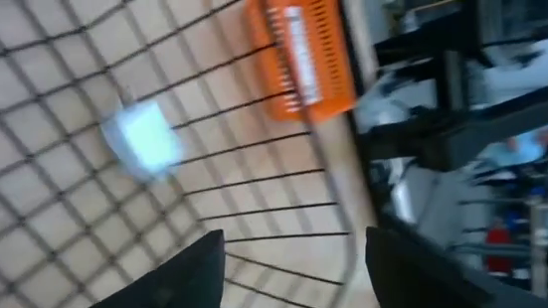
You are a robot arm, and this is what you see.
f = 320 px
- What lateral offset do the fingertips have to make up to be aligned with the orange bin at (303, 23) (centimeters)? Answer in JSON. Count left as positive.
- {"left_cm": -3.5}
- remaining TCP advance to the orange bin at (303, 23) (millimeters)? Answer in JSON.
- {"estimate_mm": 314}
